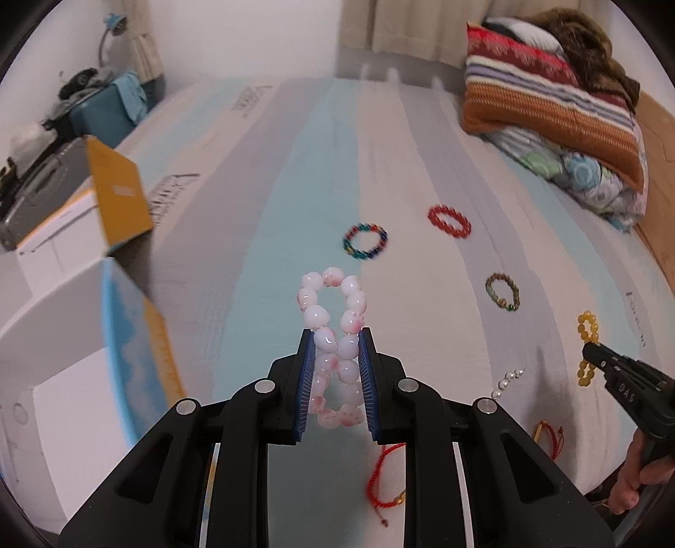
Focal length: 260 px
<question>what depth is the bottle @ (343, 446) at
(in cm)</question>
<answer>no bottle in this image</answer>
